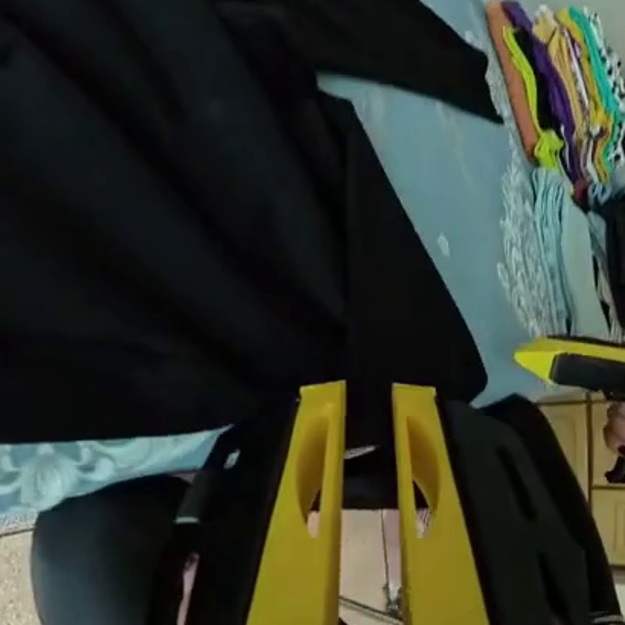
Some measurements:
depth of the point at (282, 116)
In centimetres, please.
The depth is 36.8 centimetres.
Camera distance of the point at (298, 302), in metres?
About 0.332 metres.
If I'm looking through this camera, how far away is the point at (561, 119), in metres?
Around 0.928 metres.
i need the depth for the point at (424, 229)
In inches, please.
Roughly 20.6 inches.
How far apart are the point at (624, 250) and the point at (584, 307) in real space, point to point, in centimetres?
roughly 43.3 centimetres
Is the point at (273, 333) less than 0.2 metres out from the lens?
No
